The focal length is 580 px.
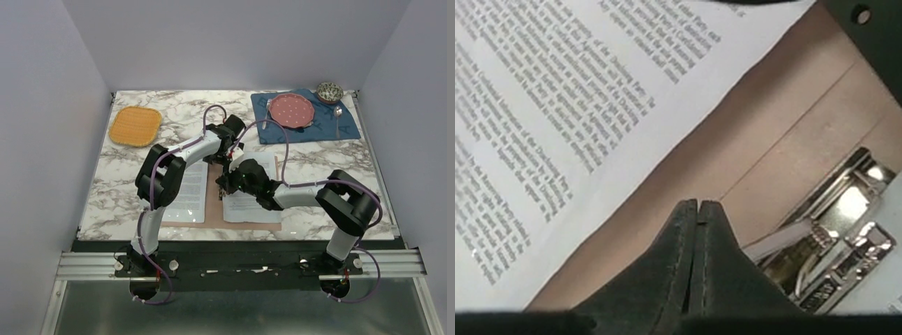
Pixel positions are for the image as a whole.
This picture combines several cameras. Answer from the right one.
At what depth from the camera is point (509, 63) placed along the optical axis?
0.25 m

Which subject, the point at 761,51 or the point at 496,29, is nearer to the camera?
the point at 761,51

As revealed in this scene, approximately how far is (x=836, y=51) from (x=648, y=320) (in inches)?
5.91

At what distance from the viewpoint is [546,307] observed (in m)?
0.22

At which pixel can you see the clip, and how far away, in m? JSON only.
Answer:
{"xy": [844, 233], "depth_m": 0.186}

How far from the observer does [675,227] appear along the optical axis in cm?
12.7

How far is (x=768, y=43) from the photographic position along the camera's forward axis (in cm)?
21.0

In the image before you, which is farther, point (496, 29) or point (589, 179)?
point (496, 29)

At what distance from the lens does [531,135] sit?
0.792ft

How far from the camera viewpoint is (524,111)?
24.5 cm

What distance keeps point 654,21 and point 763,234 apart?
98mm

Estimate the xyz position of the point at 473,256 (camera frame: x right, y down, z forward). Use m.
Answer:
(-0.083, 0.036, 0.240)

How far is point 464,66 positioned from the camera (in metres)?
0.27

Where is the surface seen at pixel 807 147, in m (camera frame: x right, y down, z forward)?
(0.045, -0.007, 0.197)

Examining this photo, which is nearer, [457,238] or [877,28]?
[877,28]

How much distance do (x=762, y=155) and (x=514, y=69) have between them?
0.389ft

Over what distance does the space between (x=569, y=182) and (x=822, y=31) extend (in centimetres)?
11.3

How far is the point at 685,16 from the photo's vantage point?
22.6 cm
